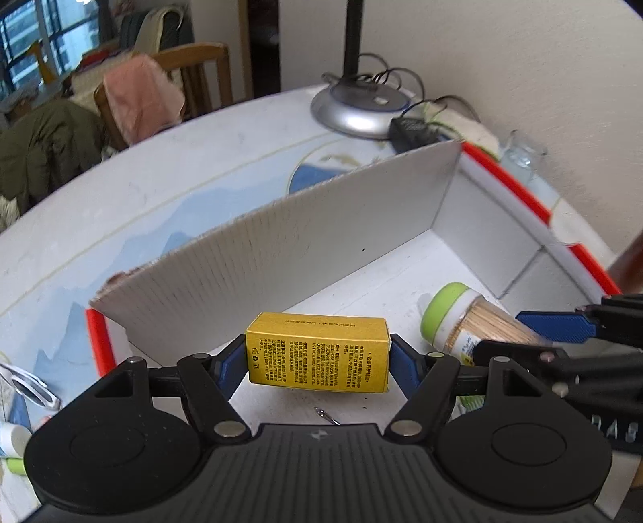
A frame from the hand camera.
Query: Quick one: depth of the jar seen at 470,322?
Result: The jar seen at 470,322 has a depth from the camera of 0.152 meters.
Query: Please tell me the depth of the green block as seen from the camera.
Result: I can't find the green block in this picture.
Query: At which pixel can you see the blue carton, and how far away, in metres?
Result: No blue carton in view, so I can't say.
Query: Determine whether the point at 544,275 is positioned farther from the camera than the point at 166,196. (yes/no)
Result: no
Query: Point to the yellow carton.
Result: 318,353
